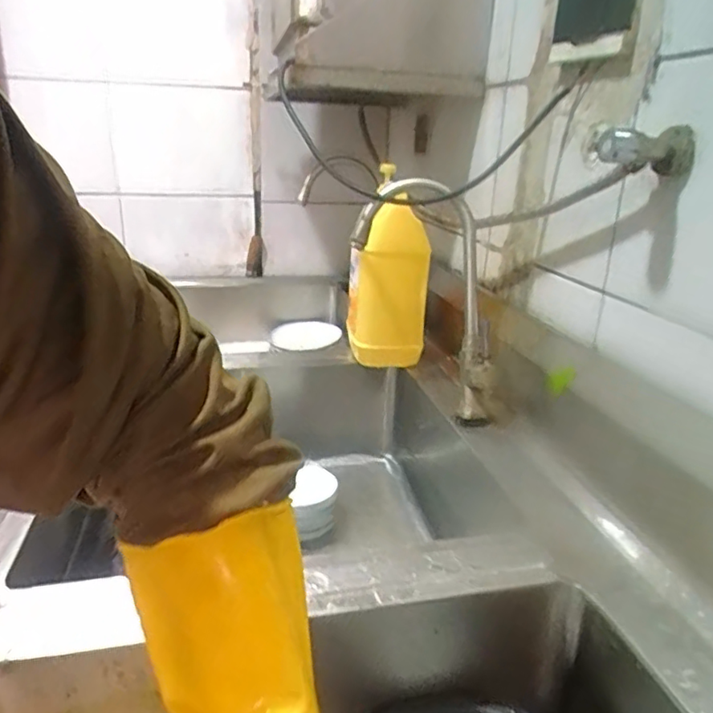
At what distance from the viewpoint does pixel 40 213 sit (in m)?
0.228

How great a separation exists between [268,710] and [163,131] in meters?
1.469

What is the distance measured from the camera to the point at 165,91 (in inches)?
57.48

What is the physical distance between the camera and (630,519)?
60.1 cm

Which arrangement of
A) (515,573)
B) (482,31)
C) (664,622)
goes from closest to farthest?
1. (664,622)
2. (515,573)
3. (482,31)

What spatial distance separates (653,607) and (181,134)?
1.427 metres

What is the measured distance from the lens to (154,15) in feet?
4.658

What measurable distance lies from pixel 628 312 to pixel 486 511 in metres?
0.301

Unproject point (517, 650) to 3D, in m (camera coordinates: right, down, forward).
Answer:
(0.150, 0.275, 0.562)

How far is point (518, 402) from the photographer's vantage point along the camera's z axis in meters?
0.850

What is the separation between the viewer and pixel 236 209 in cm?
157.5

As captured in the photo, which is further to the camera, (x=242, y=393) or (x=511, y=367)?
(x=511, y=367)

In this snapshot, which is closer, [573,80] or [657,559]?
[657,559]

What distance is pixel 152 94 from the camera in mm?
1468

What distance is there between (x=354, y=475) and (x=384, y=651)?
473 mm

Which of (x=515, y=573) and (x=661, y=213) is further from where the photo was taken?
(x=661, y=213)

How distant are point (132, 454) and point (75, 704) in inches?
12.06

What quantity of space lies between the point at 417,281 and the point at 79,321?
0.794 m

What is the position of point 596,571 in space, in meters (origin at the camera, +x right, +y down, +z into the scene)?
(0.225, 0.201, 0.562)

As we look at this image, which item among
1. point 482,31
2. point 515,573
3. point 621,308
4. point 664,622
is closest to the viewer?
point 664,622

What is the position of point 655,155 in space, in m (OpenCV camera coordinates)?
(0.306, -0.206, 0.614)

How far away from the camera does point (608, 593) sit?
1.722ft

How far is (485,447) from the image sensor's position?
0.796 meters
